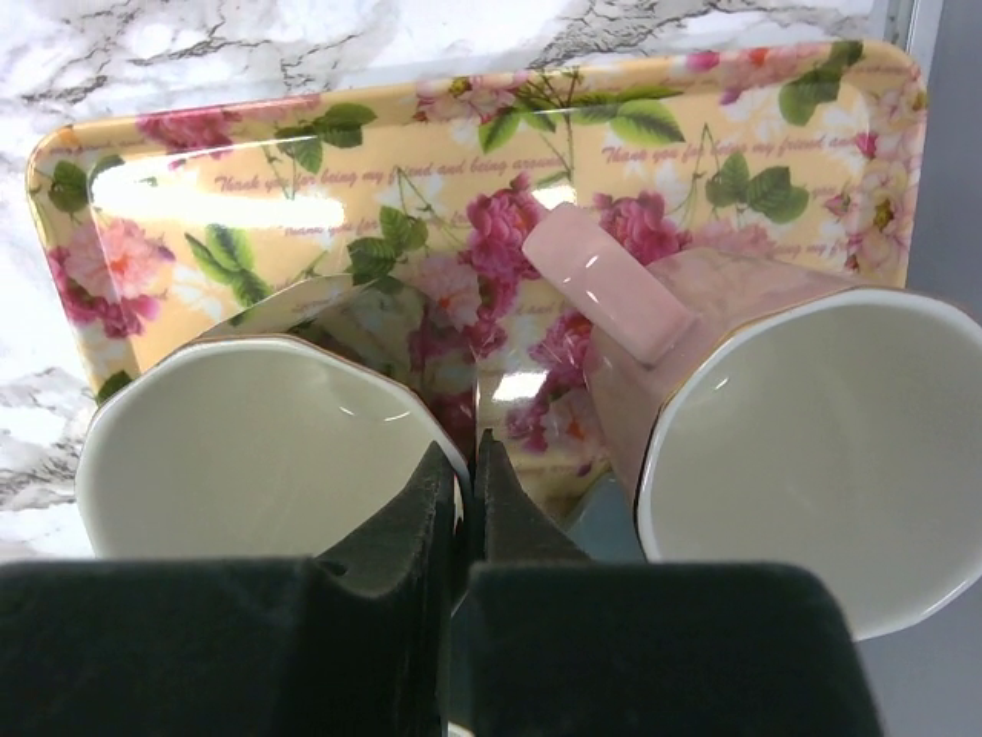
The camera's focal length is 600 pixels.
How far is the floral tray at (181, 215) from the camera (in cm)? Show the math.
Physical size ≈ 13.3 cm
Edge pixels: (470, 78), (508, 443)
Apparent size = sqrt((508 - 470)^2 + (443 - 78)^2) = 367 px
Depth = focal length * physical size / apparent size = 600 * 13.3 / 367 = 21.7 cm
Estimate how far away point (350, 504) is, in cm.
18.0
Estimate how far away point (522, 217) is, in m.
0.214
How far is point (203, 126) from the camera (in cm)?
19.6
